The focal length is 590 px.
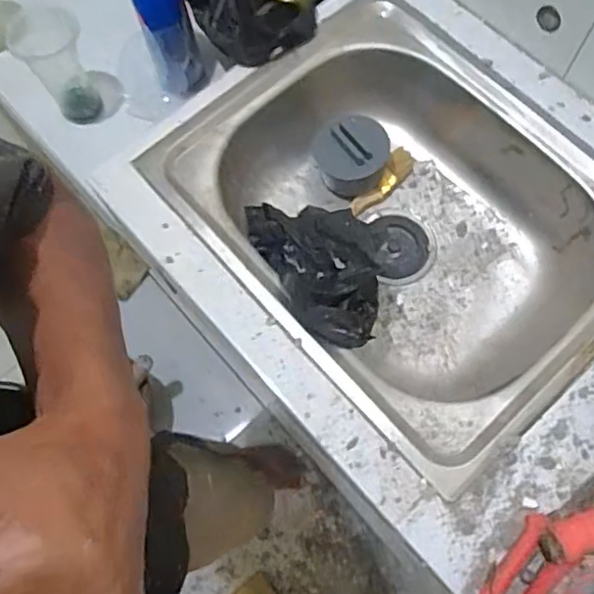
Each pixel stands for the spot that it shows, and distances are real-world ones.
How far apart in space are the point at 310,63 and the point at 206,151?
0.177 meters

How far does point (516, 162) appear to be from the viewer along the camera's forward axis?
0.731 meters

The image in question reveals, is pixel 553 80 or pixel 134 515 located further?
pixel 553 80

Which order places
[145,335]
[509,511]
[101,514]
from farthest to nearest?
[145,335], [509,511], [101,514]

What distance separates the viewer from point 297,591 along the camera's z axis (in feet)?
4.342

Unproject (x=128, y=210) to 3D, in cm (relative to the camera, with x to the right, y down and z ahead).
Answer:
(-19.2, -9.8, 67.3)

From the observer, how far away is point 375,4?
74.0 cm

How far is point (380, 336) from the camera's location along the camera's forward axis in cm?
74.2

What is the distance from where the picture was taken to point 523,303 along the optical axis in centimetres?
73.3

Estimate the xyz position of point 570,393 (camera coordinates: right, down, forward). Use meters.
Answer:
(0.267, 0.094, 0.581)

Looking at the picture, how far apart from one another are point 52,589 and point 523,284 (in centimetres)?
69.0

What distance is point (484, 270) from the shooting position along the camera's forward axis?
764 millimetres

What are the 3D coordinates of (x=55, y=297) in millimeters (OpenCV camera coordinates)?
(-123, 0, 301)

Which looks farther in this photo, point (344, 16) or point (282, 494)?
point (282, 494)

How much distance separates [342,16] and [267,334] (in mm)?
427

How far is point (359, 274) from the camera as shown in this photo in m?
0.613

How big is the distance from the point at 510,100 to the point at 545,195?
122mm

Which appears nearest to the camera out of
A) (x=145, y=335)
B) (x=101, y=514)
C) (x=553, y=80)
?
(x=101, y=514)

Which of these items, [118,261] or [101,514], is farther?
[118,261]

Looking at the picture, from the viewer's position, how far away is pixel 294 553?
1.343m

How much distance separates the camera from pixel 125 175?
68.3cm

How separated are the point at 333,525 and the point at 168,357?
55.8 centimetres

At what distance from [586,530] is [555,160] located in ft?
1.322
